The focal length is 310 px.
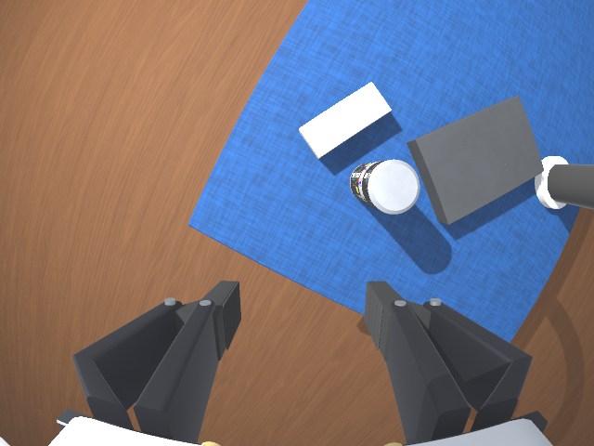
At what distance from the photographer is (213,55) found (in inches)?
46.61

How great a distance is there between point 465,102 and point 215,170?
382mm

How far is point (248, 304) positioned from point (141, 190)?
0.728 metres

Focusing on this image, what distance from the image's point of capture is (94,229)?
1.332 meters

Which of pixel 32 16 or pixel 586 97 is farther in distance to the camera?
pixel 32 16

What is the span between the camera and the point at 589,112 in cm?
37.0

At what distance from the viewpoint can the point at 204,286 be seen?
1354 mm

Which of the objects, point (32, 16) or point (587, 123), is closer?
point (587, 123)

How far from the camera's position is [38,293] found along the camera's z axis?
4.650 feet

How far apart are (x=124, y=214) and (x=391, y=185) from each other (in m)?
1.382

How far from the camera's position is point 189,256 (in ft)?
4.373

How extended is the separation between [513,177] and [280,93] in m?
0.355

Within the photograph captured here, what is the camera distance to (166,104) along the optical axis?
1225mm

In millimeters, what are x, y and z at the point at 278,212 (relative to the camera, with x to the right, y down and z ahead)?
(-25, -15, 421)

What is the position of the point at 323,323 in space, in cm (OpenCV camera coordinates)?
(12.3, 46.7, 136.4)

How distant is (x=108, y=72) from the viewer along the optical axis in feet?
3.938

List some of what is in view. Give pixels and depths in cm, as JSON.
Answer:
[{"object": "can", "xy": [386, 185], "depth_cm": 27.8}, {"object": "block", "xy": [344, 120], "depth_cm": 36.7}, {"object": "box", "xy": [476, 159], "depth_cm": 36.0}]
